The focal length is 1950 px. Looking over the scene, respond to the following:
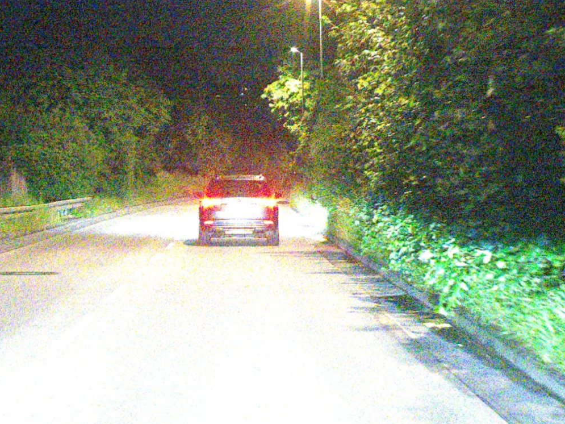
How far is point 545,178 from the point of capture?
49.9ft

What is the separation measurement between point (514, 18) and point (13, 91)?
61187 millimetres

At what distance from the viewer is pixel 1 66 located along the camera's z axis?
77152mm

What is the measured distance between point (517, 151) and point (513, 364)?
5.84 feet

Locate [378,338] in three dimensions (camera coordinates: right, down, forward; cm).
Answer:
(92, 121, 1872)

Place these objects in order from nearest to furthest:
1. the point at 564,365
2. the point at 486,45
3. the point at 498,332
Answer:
1. the point at 564,365
2. the point at 486,45
3. the point at 498,332

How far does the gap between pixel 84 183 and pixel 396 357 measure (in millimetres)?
50690

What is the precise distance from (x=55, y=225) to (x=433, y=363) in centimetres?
3652

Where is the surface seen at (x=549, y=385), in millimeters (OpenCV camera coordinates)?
(1984, 1282, 14490)

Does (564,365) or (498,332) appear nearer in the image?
(564,365)

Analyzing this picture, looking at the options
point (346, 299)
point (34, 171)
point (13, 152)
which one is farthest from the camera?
point (13, 152)

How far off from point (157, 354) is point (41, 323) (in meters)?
3.87

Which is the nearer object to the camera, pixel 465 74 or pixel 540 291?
pixel 540 291

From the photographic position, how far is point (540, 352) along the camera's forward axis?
1568cm

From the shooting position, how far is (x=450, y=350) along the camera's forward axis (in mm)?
17412

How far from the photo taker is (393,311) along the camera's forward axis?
2256 cm

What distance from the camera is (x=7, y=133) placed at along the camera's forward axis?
222 feet

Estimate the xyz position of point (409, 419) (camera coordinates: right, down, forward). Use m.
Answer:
(0.82, 1.33, 12.58)

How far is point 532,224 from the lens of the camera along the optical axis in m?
15.1

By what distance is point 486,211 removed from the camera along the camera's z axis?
1593 cm

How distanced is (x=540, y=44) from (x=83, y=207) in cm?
4911

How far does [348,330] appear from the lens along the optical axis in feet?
65.2

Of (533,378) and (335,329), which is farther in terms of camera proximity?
(335,329)
